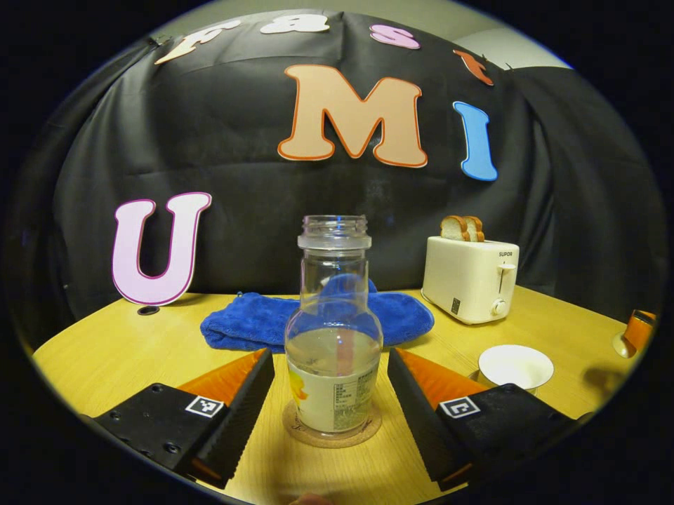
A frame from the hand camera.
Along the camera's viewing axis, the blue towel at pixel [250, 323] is 306 mm out.
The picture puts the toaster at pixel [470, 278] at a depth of 354 mm.
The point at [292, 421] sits 148 mm from the camera.
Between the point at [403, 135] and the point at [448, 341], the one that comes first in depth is the point at [448, 341].
